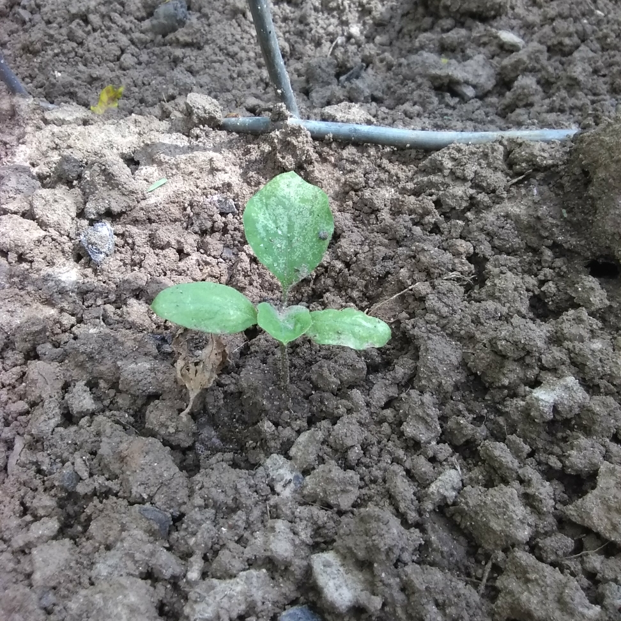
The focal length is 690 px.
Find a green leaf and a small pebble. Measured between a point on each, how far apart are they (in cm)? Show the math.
Green leaf: at (288, 227), depth ≈ 36.1 cm
Small pebble: at (98, 241), depth ≈ 43.7 cm
Offset across the image ≈ 12.3 cm
Depth offset = 43.7 − 36.1 = 7.6 cm
Total distance = √(offset across the image² + depth offset²) = √(12.3² + 7.6²) = 14.5 cm
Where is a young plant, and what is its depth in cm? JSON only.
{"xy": [291, 260], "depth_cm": 36.3}
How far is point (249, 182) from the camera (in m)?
0.471
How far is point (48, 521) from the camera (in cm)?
33.9
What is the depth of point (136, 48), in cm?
57.1
